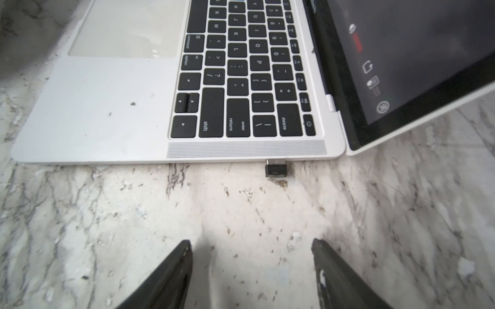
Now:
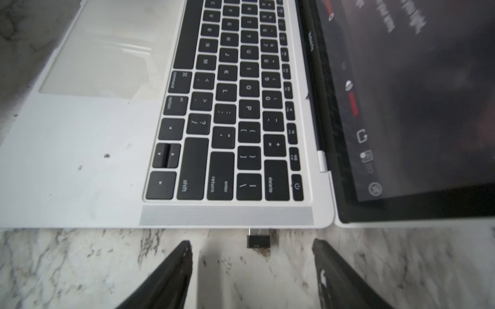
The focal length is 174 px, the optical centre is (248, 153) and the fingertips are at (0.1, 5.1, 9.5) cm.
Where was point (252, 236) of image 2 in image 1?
[270, 165]
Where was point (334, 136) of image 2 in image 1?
[340, 77]
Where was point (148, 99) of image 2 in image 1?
[166, 57]
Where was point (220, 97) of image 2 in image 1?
[232, 54]
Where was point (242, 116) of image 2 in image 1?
[253, 68]
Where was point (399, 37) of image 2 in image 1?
out of view
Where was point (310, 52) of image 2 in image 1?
[313, 14]
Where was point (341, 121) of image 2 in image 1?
[346, 60]
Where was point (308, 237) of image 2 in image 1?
[321, 170]
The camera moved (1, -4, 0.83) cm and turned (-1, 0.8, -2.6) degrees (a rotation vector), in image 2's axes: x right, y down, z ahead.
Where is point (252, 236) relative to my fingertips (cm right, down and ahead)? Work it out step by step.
In image 1: (270, 165)
Lens distortion: small
With the camera's turn undone = (270, 165) rotated by (1, -0.8, 2.6) degrees = (267, 163)
Parallax in y = 163 - 236 = -73 px
Pixels from centre = 163 - 153 = 10 px
Depth = (focal length * move down - pixels from centre * move ahead) / parallax = (174 * (-4) - 10 * 0.83) / (-73) = (-696 - 8.3) / (-73) = -704.3 / (-73) = 9.6 cm
Right of the camera ~ 0.2 cm
Down from the camera ~ 4.3 cm
Offset = (right, down, depth) - fingertips = (0.2, 4.3, 9.6) - (0.1, 5.1, 9.5) = (0.1, -0.8, 0.1) cm
Would closing now pinch that exact spot? yes
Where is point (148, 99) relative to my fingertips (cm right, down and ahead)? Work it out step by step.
In image 1: (166, 57)
Lens distortion: small
With the camera's turn undone = (166, 57) rotated by (1, -0.8, 2.6) degrees = (167, 49)
Parallax in y = 49 - 99 = -50 px
Pixels from centre = 49 - 153 = -104 px
Depth = (focal length * move down - pixels from centre * move ahead) / parallax = (174 * (-4) - (-104) * 0.83) / (-50) = (-696 - (-86.32)) / (-50) = -609.68 / (-50) = 12.2 cm
Right of the camera ~ -7.1 cm
Down from the camera ~ -3.6 cm
Offset = (right, down, depth) - fingertips = (-7.1, -3.6, 12.2) - (0.1, 5.1, 9.5) = (-7.2, -8.7, 2.7) cm
Would closing now pinch that exact spot? no
